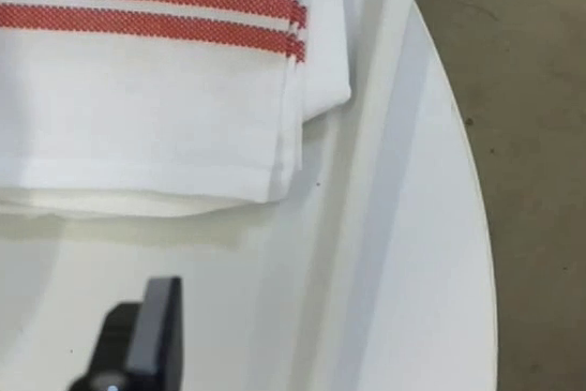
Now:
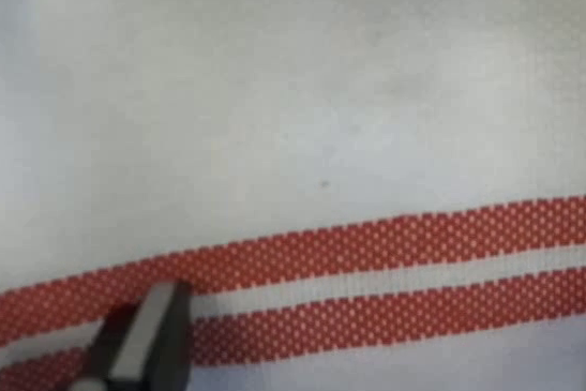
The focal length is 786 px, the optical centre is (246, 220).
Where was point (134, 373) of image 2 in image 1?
on the gripper
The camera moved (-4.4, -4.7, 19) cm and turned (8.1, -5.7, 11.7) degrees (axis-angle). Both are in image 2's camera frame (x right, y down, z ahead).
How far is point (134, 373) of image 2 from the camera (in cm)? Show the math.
Match in image 1: it moves with the camera, so can't triangulate
Estimated depth ≈ 11.8 cm
